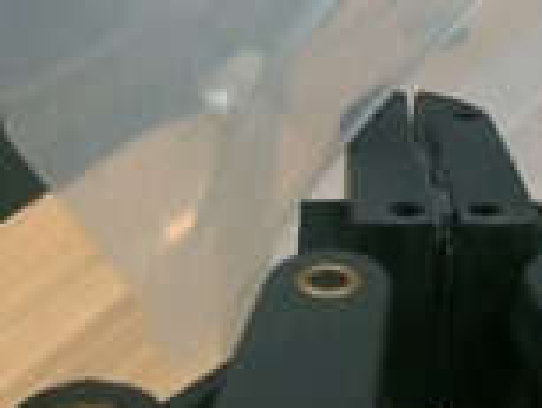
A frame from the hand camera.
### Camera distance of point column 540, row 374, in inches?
2.8 in.

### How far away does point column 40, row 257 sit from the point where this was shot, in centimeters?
42.5 cm.

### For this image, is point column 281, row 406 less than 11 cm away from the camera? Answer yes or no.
Yes.

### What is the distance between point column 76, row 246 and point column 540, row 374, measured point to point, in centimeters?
37.8 cm.

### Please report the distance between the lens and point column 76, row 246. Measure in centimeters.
42.6 cm.

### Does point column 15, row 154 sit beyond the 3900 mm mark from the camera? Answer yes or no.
No.

